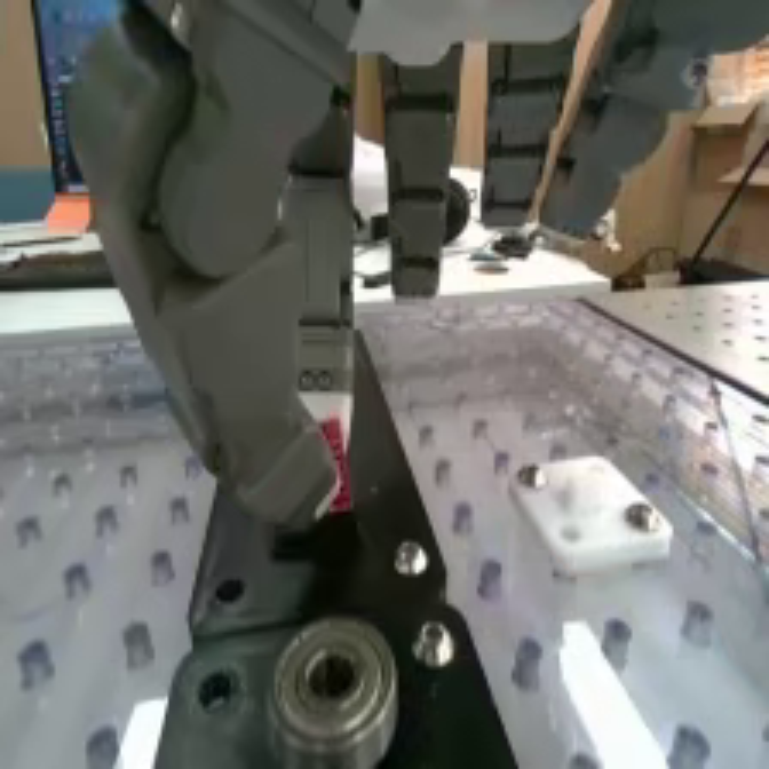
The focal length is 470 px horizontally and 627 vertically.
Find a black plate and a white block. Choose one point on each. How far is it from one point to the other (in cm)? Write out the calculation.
Black plate: pixel (403, 499), depth ≈ 15.6 cm
White block: pixel (592, 516), depth ≈ 14.8 cm
Difference in the image plane ≈ 6.0 cm
Depth difference = 15.6 - 14.8 = 0.8 cm
Straight-line distance = √(difference in the image plane² + depth difference²) = √(6.0² + 0.8²) = 6.1 cm
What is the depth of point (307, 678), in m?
0.09
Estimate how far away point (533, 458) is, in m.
0.19
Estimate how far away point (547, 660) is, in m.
0.12
